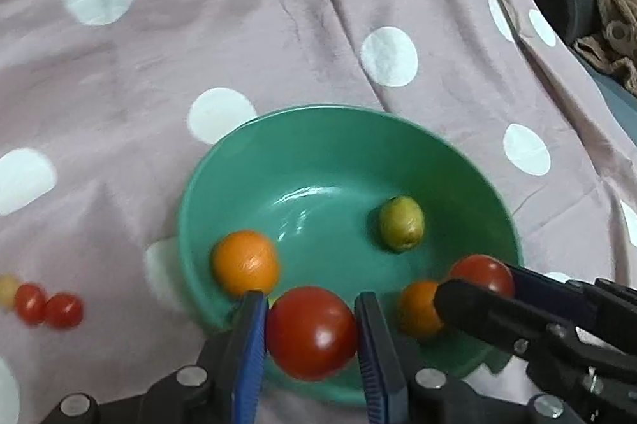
Is the small yellow fruit seen at (402, 218) narrow enough for the jaws at an opening of 70 mm?
(1) Yes (2) No
(1)
With the green bowl seen at (309, 176) as the destination, does the red tomato seen at (309, 325) travel closer to the camera or farther from the camera?
(1) closer (2) farther
(2)
For reaching the small yellow fruit seen at (402, 218), does the red tomato seen at (309, 325) go up or down in the picture?
(1) down (2) up
(2)
Which way does the red tomato seen at (309, 325) have to go in the picture to reach the green bowl seen at (309, 176)? Up or down?
(1) down (2) up
(2)
Relative to the small yellow fruit seen at (402, 218), is the red tomato seen at (309, 325) closer to or farther from the camera?
(1) farther (2) closer
(2)
